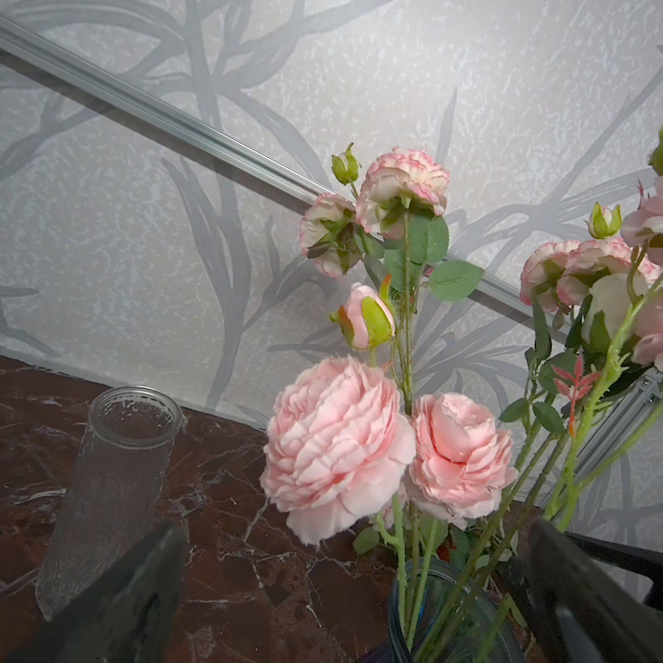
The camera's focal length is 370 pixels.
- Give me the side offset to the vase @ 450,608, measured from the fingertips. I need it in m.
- Right by 0.073 metres
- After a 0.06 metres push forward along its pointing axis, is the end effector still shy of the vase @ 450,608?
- Yes
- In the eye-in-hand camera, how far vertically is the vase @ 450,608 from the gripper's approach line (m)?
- Down by 0.203 metres
